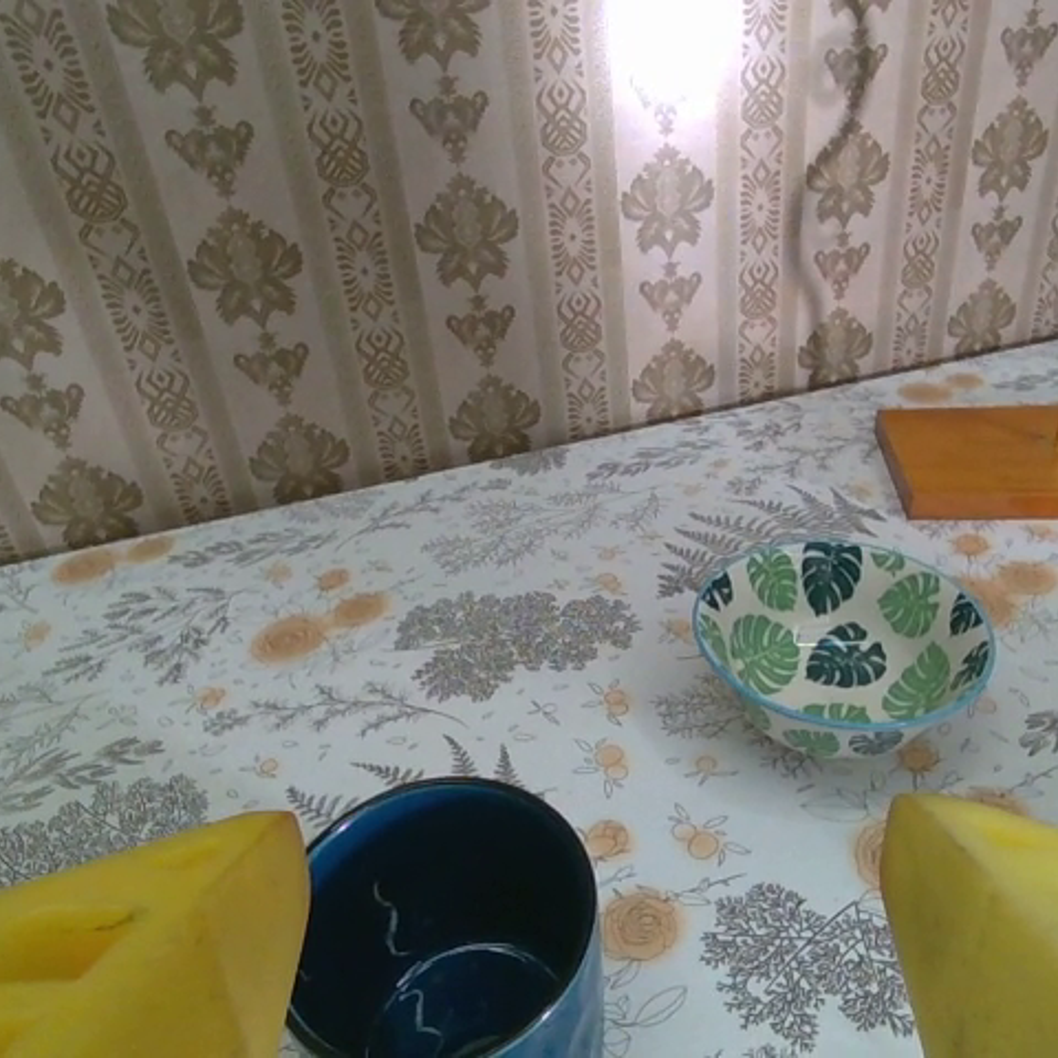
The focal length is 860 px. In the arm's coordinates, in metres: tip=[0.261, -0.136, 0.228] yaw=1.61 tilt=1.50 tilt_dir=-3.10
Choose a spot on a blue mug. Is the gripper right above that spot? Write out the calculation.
Blue mug: pixel (448, 924)
Spot straight below the gripper: below the image
Error right in the image ~ -0.058 m
Error up in the image ~ 0.119 m
Image right, in the arm's axes = (cos(yaw), sin(yaw)) = (cos(1.61), sin(1.61)) = (-0.039, 0.999)
Image up, in the arm's axes = (-sin(yaw), cos(yaw)) = (-0.999, -0.039)
Move = error right * image right + error up * image up = -0.058 * (-0.039, 0.999) + 0.119 * (-0.999, -0.039) = (-0.117, -0.063) m
Goal = tip + move = (0.261, -0.136) + (-0.117, -0.063) = (0.144, -0.199) m
Distance to move = sqrt((-0.117)**2 + (-0.063)**2) = 0.133 m
Lined up (within 0.02 m)? 0.133 >= 0.02, so no
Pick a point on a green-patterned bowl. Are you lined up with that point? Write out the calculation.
Green-patterned bowl: pixel (843, 640)
Spot straight below the gripper: below the image
Error right in the image ~ 0.113 m
Error up in the image ~ 0.267 m
Image right, in the arm's axes = (cos(yaw), sin(yaw)) = (cos(1.61), sin(1.61)) = (-0.039, 0.999)
Image up, in the arm's axes = (-sin(yaw), cos(yaw)) = (-0.999, -0.039)
Move = error right * image right + error up * image up = 0.113 * (-0.039, 0.999) + 0.267 * (-0.999, -0.039) = (-0.271, 0.102) m
Goal = tip + move = (0.261, -0.136) + (-0.271, 0.102) = (-0.010, -0.034) m
Distance to move = sqrt((-0.271)**2 + 0.102**2) = 0.290 m
Lined up (within 0.02 m)? 0.290 >= 0.02, so no
